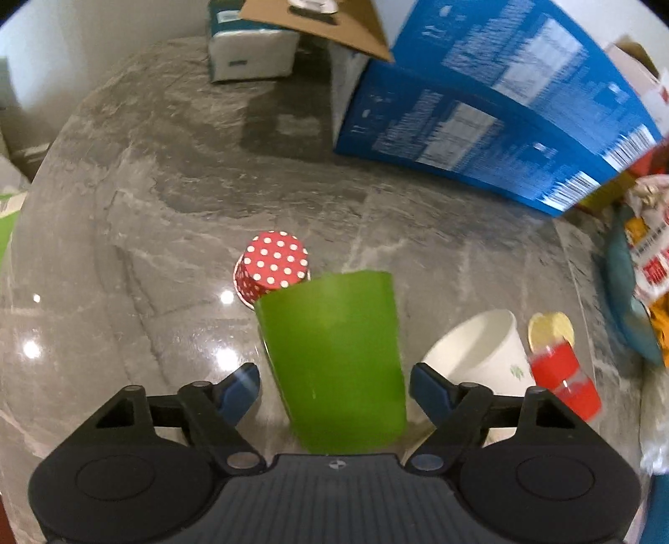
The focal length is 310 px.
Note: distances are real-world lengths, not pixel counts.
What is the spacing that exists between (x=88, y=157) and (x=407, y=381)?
1.019 ft

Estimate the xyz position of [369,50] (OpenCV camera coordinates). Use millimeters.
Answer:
(21, -147, 142)

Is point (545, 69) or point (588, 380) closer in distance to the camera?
point (545, 69)

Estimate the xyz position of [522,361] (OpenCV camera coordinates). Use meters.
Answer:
(0.107, 0.036, 0.152)

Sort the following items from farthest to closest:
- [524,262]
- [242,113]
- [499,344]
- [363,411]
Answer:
1. [524,262]
2. [242,113]
3. [499,344]
4. [363,411]

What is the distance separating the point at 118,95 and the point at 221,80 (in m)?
0.114

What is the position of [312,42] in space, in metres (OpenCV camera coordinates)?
(-0.028, -0.335, 0.308)

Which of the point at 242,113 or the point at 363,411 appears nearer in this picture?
the point at 363,411

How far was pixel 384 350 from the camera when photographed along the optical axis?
0.436 feet

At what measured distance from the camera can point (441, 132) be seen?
8.41 inches

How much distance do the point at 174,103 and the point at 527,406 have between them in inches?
13.10

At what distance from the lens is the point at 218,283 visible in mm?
185

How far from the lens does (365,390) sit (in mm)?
128

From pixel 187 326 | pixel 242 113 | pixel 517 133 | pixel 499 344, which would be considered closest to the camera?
pixel 499 344

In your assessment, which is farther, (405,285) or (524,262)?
(524,262)

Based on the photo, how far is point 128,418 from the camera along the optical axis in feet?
0.253

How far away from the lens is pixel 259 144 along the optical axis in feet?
0.753

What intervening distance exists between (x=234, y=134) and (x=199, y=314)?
6.10 inches

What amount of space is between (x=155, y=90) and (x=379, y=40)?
0.228m

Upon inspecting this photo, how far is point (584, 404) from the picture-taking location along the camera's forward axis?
6.15 inches

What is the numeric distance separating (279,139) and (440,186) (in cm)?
15.1

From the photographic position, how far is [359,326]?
128 mm

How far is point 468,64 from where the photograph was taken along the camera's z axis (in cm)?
14.5
